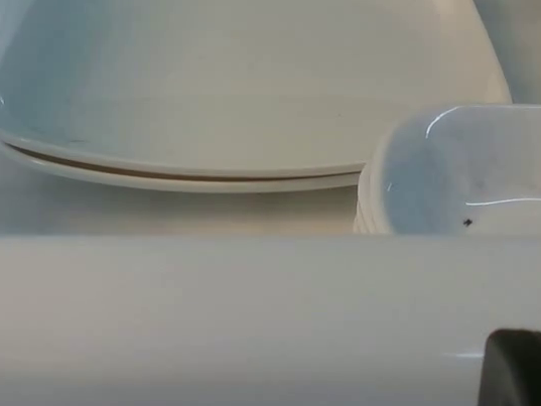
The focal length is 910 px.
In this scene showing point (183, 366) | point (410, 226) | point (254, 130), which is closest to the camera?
point (183, 366)

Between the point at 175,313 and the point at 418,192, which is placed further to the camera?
the point at 418,192

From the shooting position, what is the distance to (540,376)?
0.339 feet

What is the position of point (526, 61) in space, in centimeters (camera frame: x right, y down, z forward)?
(13.6, -7.5, 49.0)

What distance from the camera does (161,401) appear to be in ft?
0.396

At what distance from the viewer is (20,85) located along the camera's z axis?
42.6 cm

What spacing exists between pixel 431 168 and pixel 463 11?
20.3 cm

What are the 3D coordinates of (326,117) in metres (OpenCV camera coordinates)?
(0.026, -0.040, 0.427)

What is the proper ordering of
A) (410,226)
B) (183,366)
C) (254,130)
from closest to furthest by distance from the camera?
1. (183,366)
2. (410,226)
3. (254,130)

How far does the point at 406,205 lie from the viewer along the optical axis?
29.8 centimetres

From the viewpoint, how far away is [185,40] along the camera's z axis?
0.486m

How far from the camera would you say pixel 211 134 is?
1.373 ft

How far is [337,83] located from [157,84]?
90 millimetres

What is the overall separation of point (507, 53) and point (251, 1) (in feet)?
0.475

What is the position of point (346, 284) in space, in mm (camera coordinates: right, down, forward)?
(11, 11, 129)

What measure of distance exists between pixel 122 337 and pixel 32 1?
1.333ft

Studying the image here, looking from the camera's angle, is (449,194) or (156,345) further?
(449,194)

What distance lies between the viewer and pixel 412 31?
1.615ft

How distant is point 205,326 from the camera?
0.122 meters

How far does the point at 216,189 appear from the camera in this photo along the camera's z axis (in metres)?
0.363

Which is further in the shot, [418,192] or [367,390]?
[418,192]

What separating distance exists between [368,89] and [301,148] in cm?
6.1

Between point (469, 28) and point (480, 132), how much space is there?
167 mm
